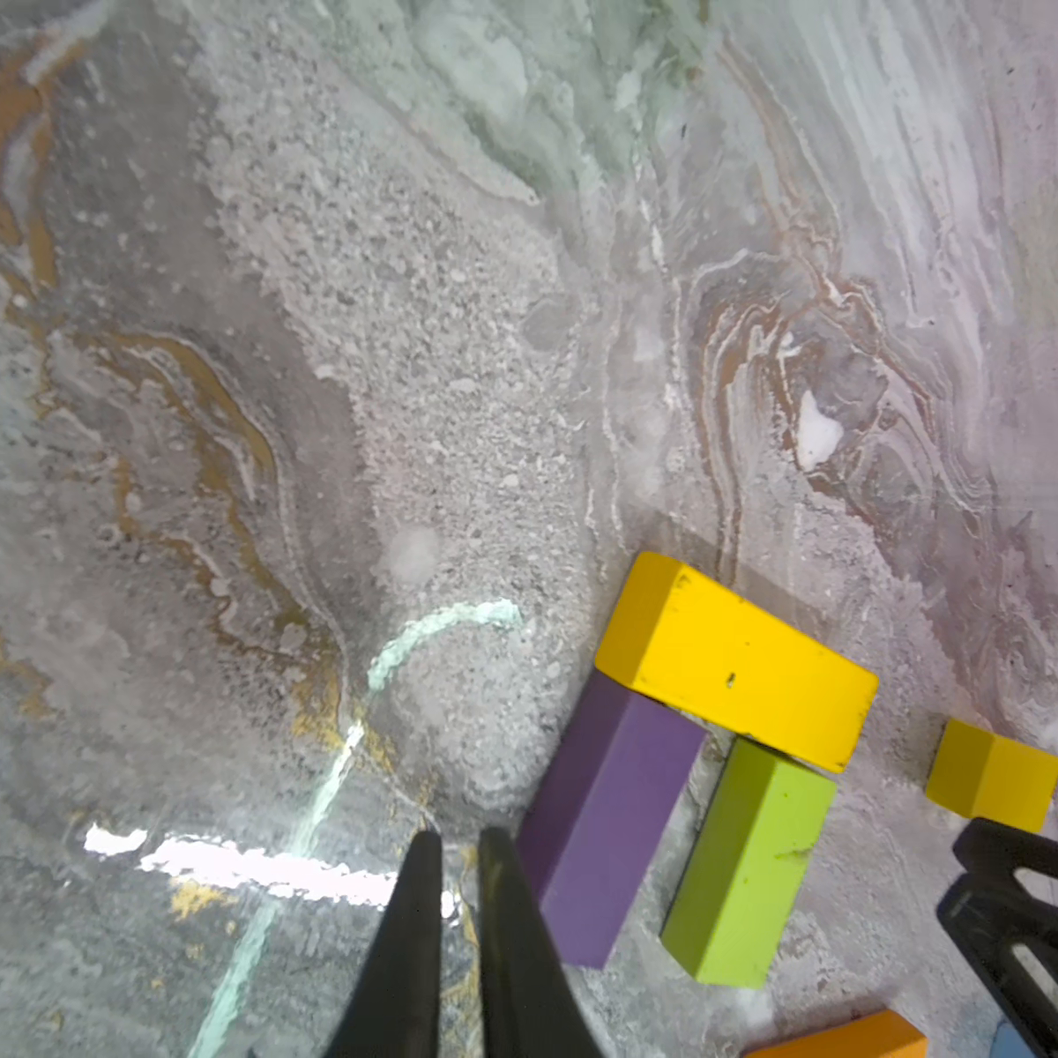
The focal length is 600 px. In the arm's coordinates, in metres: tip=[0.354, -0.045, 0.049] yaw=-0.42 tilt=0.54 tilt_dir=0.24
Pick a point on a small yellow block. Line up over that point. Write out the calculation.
Small yellow block: pixel (994, 777)
Where the gripper would land: (388, 747)
Gap right in the picture ≈ 0.220 m
Gap up in the picture ≈ -0.054 m
Picture right, in the arm's axes = (cos(yaw), sin(yaw)) = (cos(-0.42), sin(-0.42)) = (0.913, -0.408)
Picture up, in the arm's axes = (-sin(yaw), cos(yaw)) = (0.408, 0.913)
Move = gap right × picture right + gap up × picture up = 0.220 × (0.913, -0.408) + (-0.054) × (0.408, 0.913) = (0.179, -0.139) m
New position = tip + move = (0.354, -0.045) + (0.179, -0.139) = (0.533, -0.184) m
Distance to move = √(0.179² + (-0.139)²) = 0.227 m
Lined up to begin with (within 0.02 m)? 0.227 ≥ 0.02, so no
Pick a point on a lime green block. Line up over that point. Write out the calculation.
Lime green block: pixel (771, 802)
Where the gripper would land: (388, 747)
Gap right in the picture ≈ 0.103 m
Gap up in the picture ≈ -0.032 m
Picture right, in the arm's axes = (cos(yaw), sin(yaw)) = (cos(-0.42), sin(-0.42)) = (0.913, -0.408)
Picture up, in the arm's axes = (-sin(yaw), cos(yaw)) = (0.408, 0.913)
Move = gap right × picture right + gap up × picture up = 0.103 × (0.913, -0.408) + (-0.032) × (0.408, 0.913) = (0.081, -0.071) m
New position = tip + move = (0.354, -0.045) + (0.081, -0.071) = (0.435, -0.116) m
Distance to move = √(0.081² + (-0.071)²) = 0.108 m
Lined up to begin with (within 0.02 m)? 0.108 ≥ 0.02, so no
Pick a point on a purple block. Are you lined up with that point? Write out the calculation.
Purple block: pixel (618, 773)
Where the gripper would land: (388, 747)
Gap right in the picture ≈ 0.050 m
Gap up in the picture ≈ -0.011 m
Picture right, in the arm's axes = (cos(yaw), sin(yaw)) = (cos(-0.42), sin(-0.42)) = (0.913, -0.408)
Picture up, in the arm's axes = (-sin(yaw), cos(yaw)) = (0.408, 0.913)
Move = gap right × picture right + gap up × picture up = 0.050 × (0.913, -0.408) + (-0.011) × (0.408, 0.913) = (0.041, -0.030) m
New position = tip + move = (0.354, -0.045) + (0.041, -0.030) = (0.395, -0.075) m
Distance to move = √(0.041² + (-0.030)²) = 0.051 m
Lined up (within 0.02 m)? 0.051 ≥ 0.02, so no
